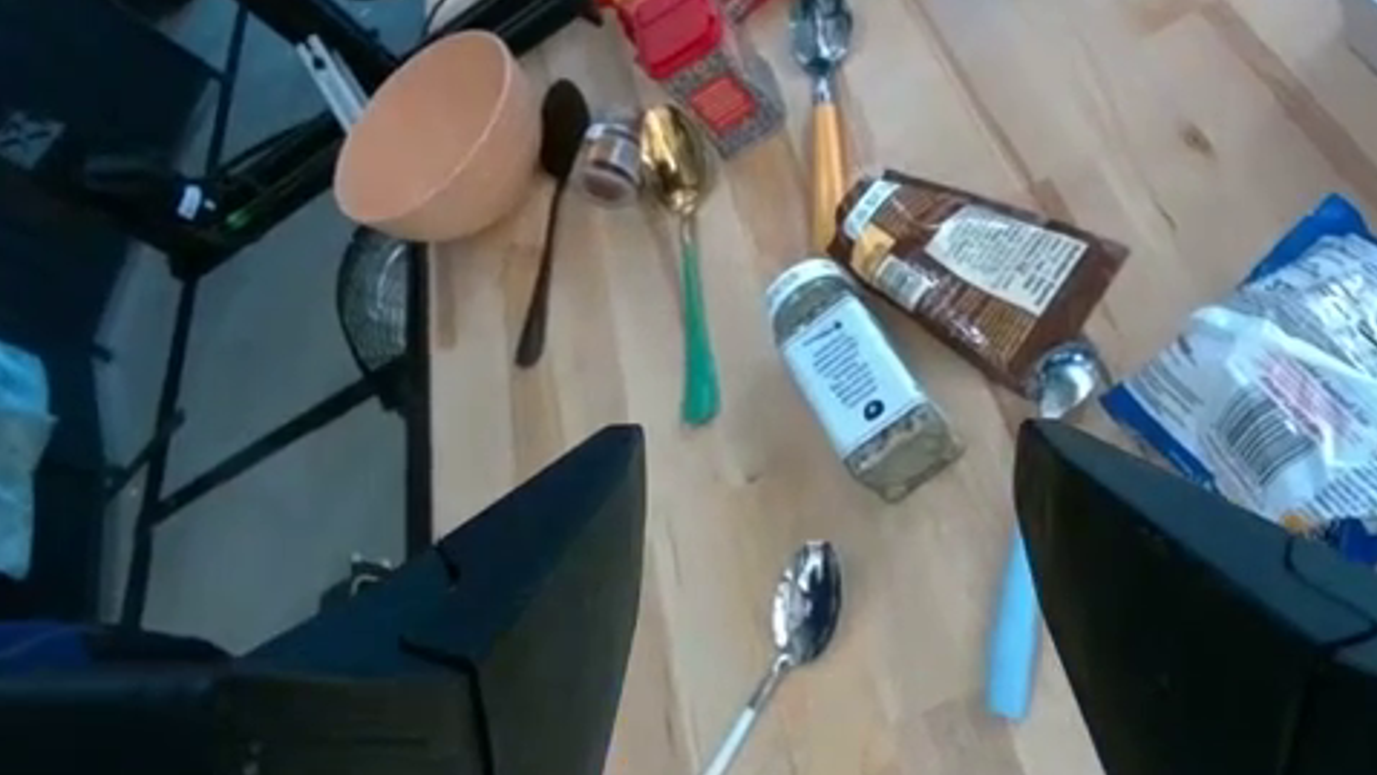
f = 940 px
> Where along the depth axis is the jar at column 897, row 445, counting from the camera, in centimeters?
37.4 cm from the camera.
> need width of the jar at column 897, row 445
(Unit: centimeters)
Around 4.2 cm across.
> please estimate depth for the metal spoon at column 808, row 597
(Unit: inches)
Roughly 15.1 in.
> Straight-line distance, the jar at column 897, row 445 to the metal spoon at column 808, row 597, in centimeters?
Estimated: 7.4 cm.
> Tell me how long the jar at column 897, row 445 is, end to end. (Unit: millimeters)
close to 113 mm
